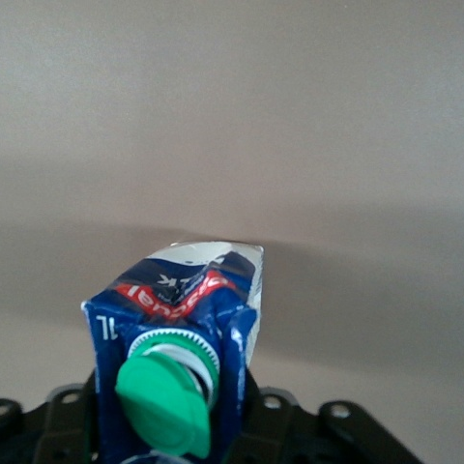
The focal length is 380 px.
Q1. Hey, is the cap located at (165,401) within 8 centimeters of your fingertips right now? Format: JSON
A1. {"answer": true}

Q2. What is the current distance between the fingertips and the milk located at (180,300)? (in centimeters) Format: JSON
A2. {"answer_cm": 4.8}

